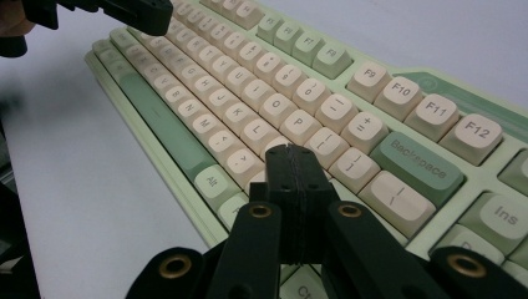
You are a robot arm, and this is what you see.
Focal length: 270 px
**Question:** How wide is the green Backspace key at (x=419, y=163) where the fingers would close on it? Round it.
**Answer:** 2 cm

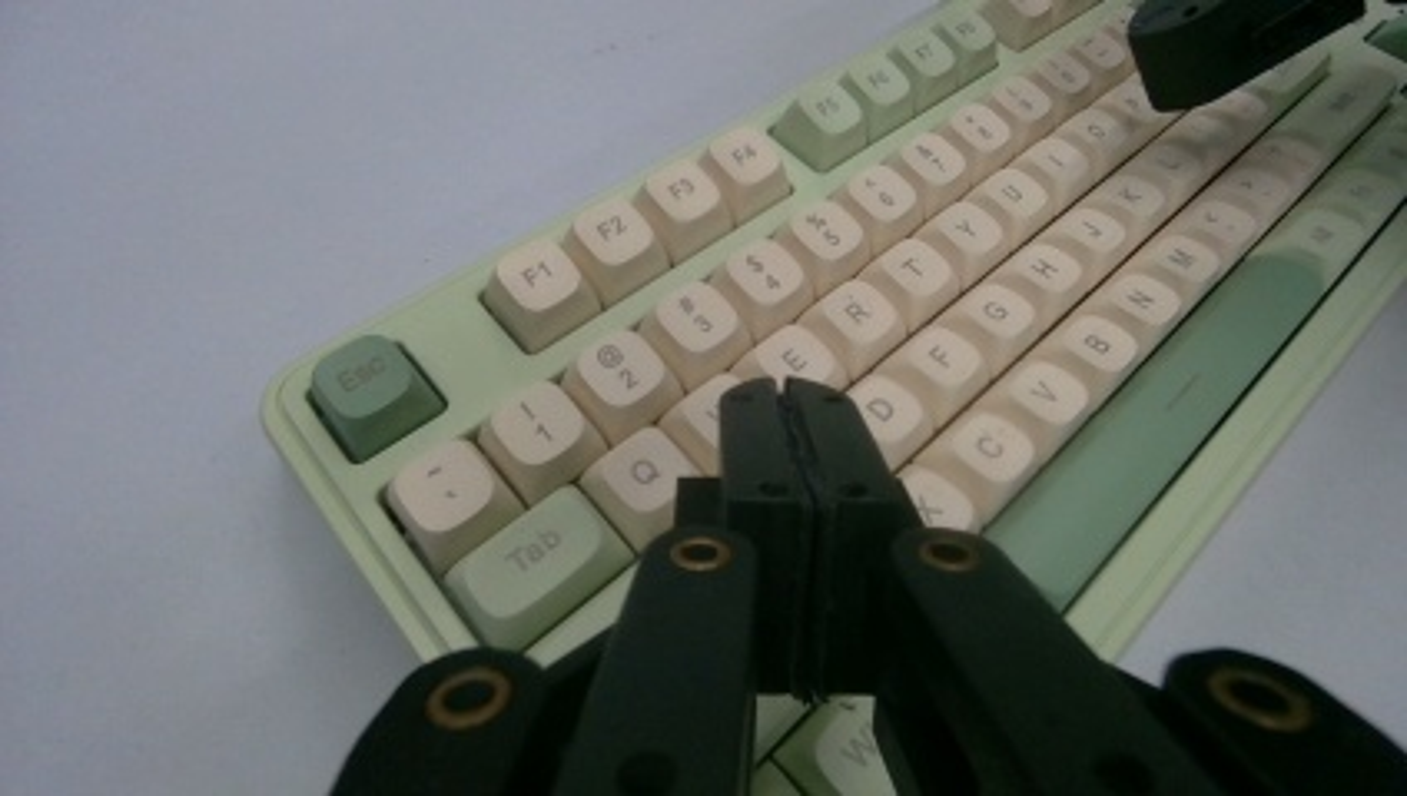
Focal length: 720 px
**Question:** How wide is the Tab key at (x=535, y=552) where the fingers would close on it? Round it.
**Answer:** 2 cm

